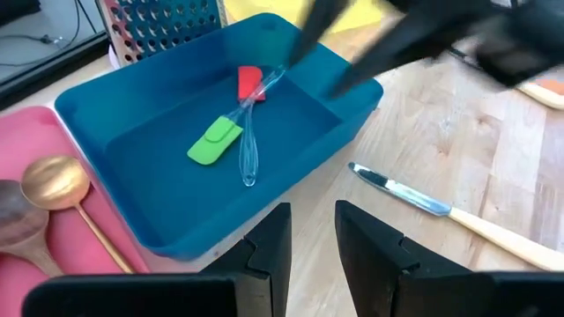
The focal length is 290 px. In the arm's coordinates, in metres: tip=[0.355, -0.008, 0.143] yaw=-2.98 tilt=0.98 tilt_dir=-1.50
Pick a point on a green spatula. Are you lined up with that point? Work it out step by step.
Green spatula: at (214, 141)
Going straight down, the gripper lands at: (274, 293)
Gap right in the image ~ -0.067 m
Gap up in the image ~ 0.145 m
Image right, in the arm's axes = (cos(yaw), sin(yaw)) = (cos(-2.98), sin(-2.98)) = (-0.987, -0.161)
Image up, in the arm's axes = (-sin(yaw), cos(yaw)) = (0.161, -0.987)
Move = gap right * image right + gap up * image up = -0.067 * (-0.987, -0.161) + 0.145 * (0.161, -0.987) = (0.089, -0.132) m
Target = tip + move = (0.355, -0.008) + (0.089, -0.132) = (0.444, -0.140) m
Length of the move = sqrt(0.089**2 + (-0.132)**2) = 0.159 m
Lined up (within 0.02 m)? 0.159 >= 0.02, so no
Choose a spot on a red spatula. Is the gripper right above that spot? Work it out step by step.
Red spatula: at (250, 84)
Going straight down, the gripper lands at: (274, 293)
Gap right in the image ~ -0.036 m
Gap up in the image ~ 0.235 m
Image right, in the arm's axes = (cos(yaw), sin(yaw)) = (cos(-2.98), sin(-2.98)) = (-0.987, -0.161)
Image up, in the arm's axes = (-sin(yaw), cos(yaw)) = (0.161, -0.987)
Move = gap right * image right + gap up * image up = -0.036 * (-0.987, -0.161) + 0.235 * (0.161, -0.987) = (0.073, -0.226) m
Target = tip + move = (0.355, -0.008) + (0.073, -0.226) = (0.428, -0.234) m
Length of the move = sqrt(0.073**2 + (-0.226)**2) = 0.237 m
Lined up (within 0.02 m)? 0.237 >= 0.02, so no
